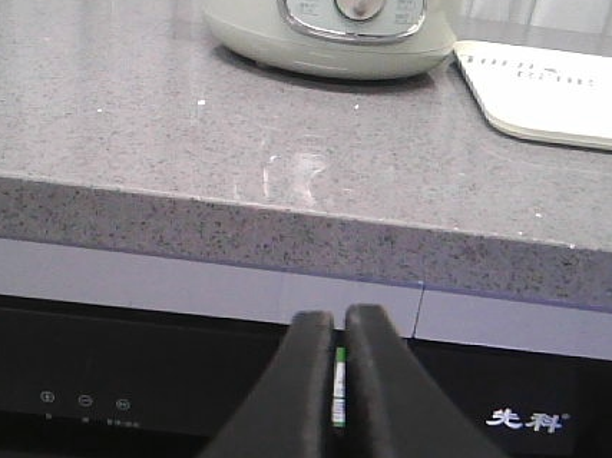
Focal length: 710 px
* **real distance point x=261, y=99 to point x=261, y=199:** 0.171 m
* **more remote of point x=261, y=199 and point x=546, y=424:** Point x=546, y=424
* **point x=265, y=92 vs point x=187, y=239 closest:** Point x=187, y=239
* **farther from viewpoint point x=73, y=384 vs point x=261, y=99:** Point x=261, y=99
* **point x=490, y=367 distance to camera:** 0.464 m
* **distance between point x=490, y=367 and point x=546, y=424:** 0.064 m
